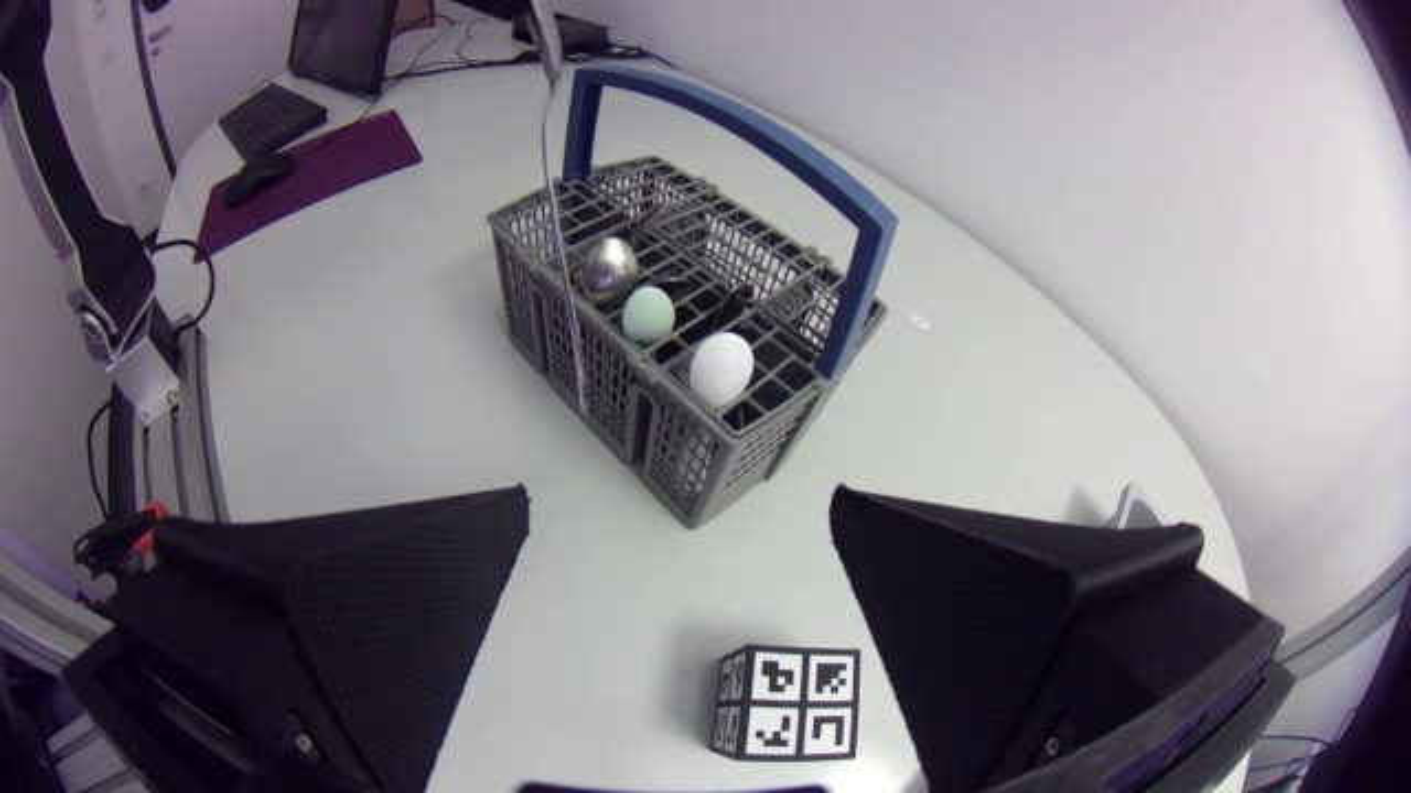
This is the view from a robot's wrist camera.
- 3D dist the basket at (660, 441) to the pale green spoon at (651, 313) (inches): 3.1
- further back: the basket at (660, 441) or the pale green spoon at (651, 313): basket
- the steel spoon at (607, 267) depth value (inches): 9.6
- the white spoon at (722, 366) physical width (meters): 0.032
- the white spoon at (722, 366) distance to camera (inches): 8.3
